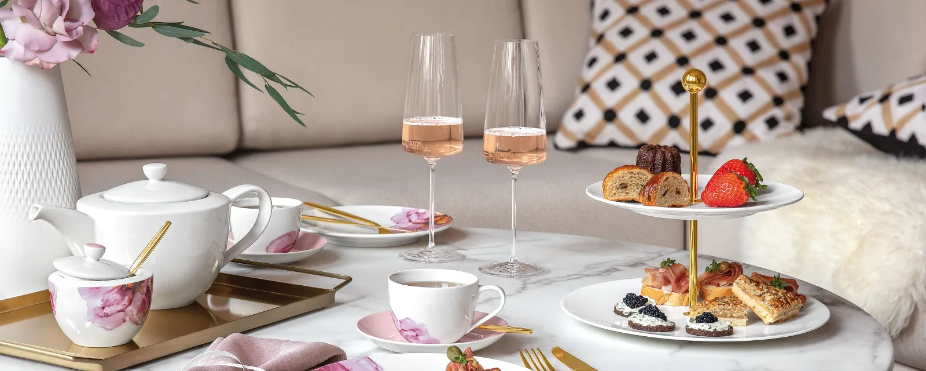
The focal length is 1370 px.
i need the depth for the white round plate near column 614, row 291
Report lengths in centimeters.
Close to 143.2 cm.

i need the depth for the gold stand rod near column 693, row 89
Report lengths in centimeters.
Close to 138.5 cm.

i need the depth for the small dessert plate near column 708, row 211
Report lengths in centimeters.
Close to 129.0 cm.

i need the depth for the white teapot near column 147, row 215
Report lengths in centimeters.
Close to 127.9 cm.

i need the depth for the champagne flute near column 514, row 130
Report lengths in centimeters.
Close to 156.0 cm.

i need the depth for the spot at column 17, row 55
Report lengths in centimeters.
Close to 132.7 cm.

